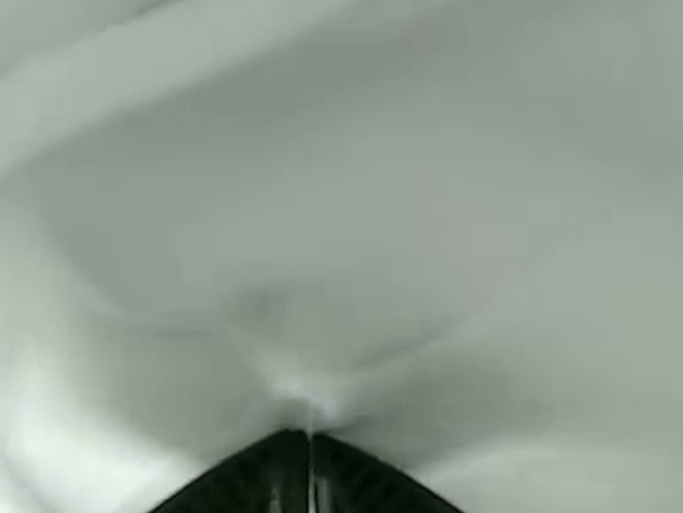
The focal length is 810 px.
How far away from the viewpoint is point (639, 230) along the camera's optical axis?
5.52 inches

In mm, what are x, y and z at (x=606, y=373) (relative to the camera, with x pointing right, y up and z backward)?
(49, -22, -148)

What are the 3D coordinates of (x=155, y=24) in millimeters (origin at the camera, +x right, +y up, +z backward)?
(-29, 36, -131)

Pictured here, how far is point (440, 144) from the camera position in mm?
136

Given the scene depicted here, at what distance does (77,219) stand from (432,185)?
6.1cm

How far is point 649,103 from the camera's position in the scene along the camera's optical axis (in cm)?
13.4

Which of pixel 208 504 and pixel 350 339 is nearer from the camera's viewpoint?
pixel 208 504

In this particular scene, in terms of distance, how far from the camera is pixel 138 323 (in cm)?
14.5

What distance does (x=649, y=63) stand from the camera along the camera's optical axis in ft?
0.433

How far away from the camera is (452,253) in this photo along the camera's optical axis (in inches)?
5.56

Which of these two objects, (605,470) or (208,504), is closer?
(208,504)

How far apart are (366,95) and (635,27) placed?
0.043 metres

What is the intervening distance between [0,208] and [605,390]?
0.368 feet

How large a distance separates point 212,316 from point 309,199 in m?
0.028

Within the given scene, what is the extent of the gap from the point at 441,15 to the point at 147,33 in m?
0.046

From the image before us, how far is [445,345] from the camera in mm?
147

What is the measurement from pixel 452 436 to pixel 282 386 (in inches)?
1.34

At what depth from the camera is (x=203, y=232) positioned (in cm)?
14.0

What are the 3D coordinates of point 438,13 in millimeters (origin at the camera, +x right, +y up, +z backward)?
(15, 38, -131)

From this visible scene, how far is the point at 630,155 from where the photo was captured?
0.137 metres
